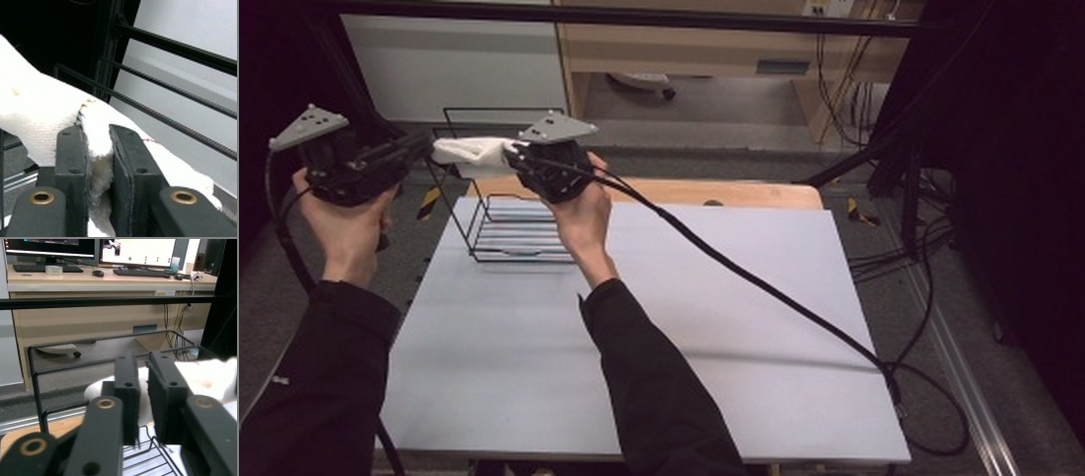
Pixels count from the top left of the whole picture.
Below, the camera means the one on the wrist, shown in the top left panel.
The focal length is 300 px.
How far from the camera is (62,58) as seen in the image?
142.9cm

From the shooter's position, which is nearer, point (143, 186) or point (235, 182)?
point (143, 186)

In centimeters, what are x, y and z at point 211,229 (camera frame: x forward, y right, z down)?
(6.1, 1.8, 2.2)

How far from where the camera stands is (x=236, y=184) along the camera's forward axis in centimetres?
140.9

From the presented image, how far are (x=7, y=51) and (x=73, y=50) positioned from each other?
4.380ft

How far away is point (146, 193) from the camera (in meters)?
0.078

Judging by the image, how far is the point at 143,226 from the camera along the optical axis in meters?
0.080

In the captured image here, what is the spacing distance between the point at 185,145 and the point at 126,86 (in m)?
0.457

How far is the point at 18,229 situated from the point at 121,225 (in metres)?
0.035

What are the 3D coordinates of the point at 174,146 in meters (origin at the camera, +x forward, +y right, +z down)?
(1.590, 0.275, 0.146)

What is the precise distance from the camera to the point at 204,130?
144.9 cm

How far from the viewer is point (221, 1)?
1265mm

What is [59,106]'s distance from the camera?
0.397 feet

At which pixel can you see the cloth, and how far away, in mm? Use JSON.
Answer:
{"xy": [20, 97], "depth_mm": 126}

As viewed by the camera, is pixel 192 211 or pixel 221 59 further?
pixel 221 59

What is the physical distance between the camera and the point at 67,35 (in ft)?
4.528

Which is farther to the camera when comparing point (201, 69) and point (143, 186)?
point (201, 69)

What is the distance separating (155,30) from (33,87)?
1424 millimetres
